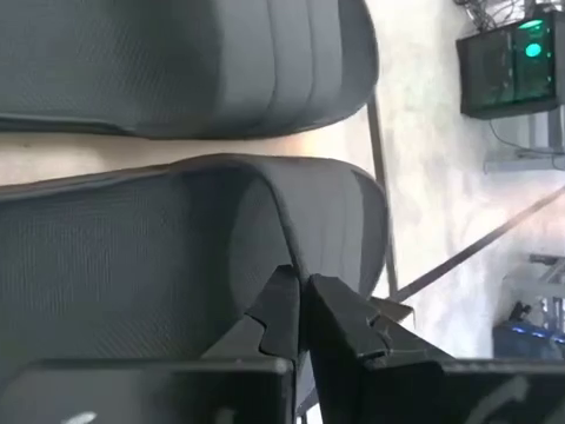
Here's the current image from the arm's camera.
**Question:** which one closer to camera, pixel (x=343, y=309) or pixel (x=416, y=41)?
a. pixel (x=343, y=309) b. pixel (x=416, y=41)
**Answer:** a

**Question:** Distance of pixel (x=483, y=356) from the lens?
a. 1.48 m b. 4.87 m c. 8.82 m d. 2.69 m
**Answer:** d

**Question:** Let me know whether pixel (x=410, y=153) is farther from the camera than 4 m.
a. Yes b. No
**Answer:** b

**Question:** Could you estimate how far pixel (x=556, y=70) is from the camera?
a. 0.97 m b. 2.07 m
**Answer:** b

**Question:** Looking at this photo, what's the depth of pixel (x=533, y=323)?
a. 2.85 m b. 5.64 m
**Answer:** a

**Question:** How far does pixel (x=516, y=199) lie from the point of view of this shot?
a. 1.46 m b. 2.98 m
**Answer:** b

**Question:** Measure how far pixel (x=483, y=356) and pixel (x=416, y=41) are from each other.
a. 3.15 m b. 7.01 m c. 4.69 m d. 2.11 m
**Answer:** d

